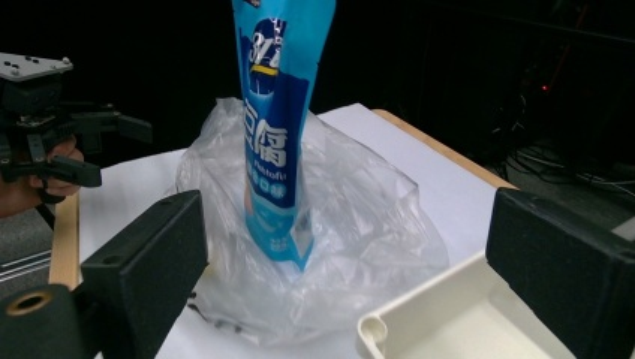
Which one is farther, camera-wise: the point at (432, 250) or the point at (322, 193)? -> the point at (322, 193)
Find the depth of the white tray @ (420, 314). Report lengths in cm. Roughly is fine. -> 25cm
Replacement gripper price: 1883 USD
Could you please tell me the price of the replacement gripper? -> The replacement gripper costs 1883 USD.
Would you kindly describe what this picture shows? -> A blue food pouch stands on a clear plastic bag on a white-topped table, with a white tray in front, black gripper jaws at the edges and another gripper device held by a hand on the left.
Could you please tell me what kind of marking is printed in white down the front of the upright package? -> Large Chinese characters
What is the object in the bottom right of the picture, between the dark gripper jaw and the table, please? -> A white plastic tray
Pick the nearer of the point at (578, 189) and the point at (303, 108). -> the point at (303, 108)
